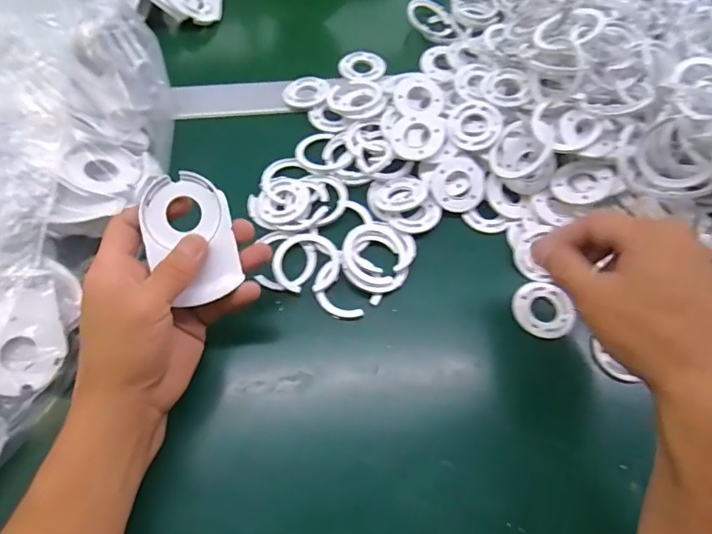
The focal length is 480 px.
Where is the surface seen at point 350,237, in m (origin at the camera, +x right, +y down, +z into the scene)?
(-0.004, -0.022, 0.367)

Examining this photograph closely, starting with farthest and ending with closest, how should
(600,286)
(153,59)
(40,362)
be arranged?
(153,59) > (40,362) > (600,286)

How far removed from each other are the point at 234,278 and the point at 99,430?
114 mm

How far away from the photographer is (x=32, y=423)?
314mm

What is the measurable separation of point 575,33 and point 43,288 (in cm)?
43.1

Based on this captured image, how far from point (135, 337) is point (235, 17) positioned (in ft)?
2.93

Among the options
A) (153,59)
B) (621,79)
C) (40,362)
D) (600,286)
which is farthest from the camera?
(153,59)

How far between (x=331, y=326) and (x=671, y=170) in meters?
0.29

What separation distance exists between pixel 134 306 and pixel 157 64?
24.9cm

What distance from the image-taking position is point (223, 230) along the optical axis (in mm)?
308

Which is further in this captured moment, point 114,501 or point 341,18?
point 341,18

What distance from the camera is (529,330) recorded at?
35.5cm

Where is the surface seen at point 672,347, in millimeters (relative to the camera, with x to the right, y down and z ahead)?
(152, 38, 228)

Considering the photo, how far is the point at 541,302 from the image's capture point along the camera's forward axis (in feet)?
1.19

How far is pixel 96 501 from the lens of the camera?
9.93 inches

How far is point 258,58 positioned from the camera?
1030 mm

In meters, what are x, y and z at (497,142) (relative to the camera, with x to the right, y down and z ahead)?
(0.116, -0.103, 0.392)

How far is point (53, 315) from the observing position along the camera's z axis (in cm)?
32.5

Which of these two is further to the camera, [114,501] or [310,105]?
[310,105]

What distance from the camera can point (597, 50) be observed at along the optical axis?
37.0 centimetres

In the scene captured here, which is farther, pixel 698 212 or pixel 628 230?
pixel 698 212

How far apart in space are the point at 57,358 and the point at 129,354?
0.317ft

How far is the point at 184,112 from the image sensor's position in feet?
1.44
